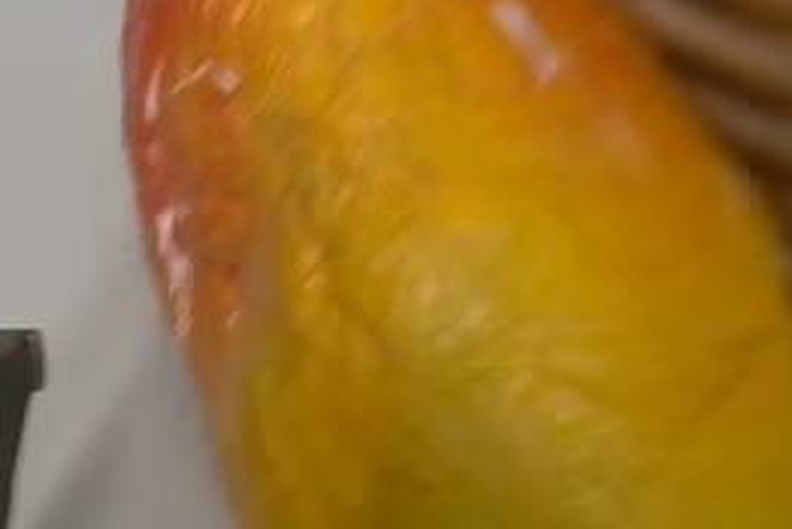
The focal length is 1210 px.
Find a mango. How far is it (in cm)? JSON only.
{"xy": [506, 361], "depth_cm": 7.8}
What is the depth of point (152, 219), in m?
0.112
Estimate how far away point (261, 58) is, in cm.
9.7
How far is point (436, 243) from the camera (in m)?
0.081
